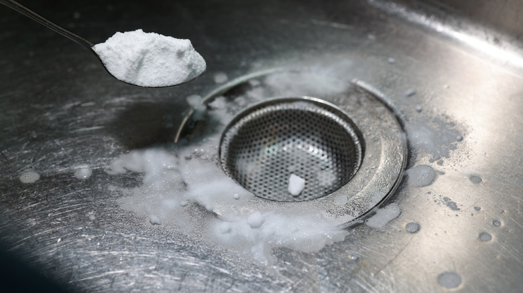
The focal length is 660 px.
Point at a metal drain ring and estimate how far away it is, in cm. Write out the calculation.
Position in the image: (373, 158)
Edges: (184, 120), (403, 166)
Size in pixels = sqrt((403 - 184)^2 + (166 - 120)^2) = 224 px
Real size ≈ 10.6 cm
Depth = focal length * real size / size in pixels = 660 * 10.6 / 224 = 31.2 cm
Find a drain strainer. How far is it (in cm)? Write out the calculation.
Position in the image: (305, 145)
Edges: (184, 123), (405, 163)
Size in pixels = sqrt((405 - 184)^2 + (163 - 123)^2) = 225 px
Real size ≈ 11.6 cm
Depth = focal length * real size / size in pixels = 660 * 11.6 / 225 = 34.0 cm
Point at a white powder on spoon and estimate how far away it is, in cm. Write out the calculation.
Position in the image: (150, 59)
Edges: (92, 48), (205, 65)
Size in pixels = sqrt((205 - 92)^2 + (65 - 48)^2) = 114 px
Real size ≈ 5.3 cm
Depth = focal length * real size / size in pixels = 660 * 5.3 / 114 = 30.7 cm
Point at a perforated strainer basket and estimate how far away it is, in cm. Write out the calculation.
Position in the image: (291, 148)
Edges: (220, 150), (362, 147)
Size in pixels = sqrt((362 - 220)^2 + (150 - 147)^2) = 142 px
Real size ≈ 7.5 cm
Depth = focal length * real size / size in pixels = 660 * 7.5 / 142 = 34.9 cm
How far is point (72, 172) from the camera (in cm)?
31.9
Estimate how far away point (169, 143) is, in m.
0.327
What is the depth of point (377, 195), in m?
0.299
